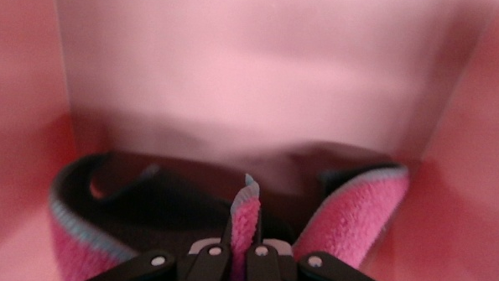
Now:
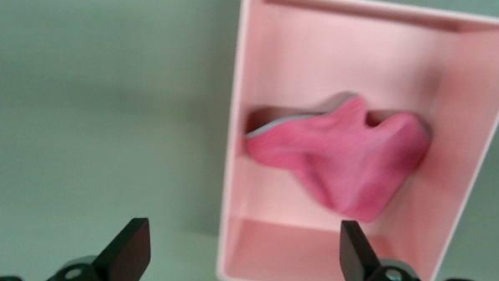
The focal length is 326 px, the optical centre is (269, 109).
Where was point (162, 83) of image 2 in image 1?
out of view
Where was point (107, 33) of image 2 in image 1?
out of view
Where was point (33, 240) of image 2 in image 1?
out of view
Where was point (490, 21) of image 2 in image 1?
out of view
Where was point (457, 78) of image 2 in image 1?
out of view
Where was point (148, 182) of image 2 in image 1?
out of view
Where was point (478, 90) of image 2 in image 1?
out of view
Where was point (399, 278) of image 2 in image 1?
on the gripper
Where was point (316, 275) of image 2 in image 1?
out of view
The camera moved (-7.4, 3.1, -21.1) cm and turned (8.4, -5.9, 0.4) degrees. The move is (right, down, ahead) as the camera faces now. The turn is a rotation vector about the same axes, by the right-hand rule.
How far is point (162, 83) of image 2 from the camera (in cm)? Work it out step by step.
Same point in image 1: out of view, so can't triangulate
Depth by eye ≈ 39.7 cm
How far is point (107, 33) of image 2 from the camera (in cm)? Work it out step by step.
Same point in image 1: out of view, so can't triangulate
Depth by eye ≈ 37.9 cm
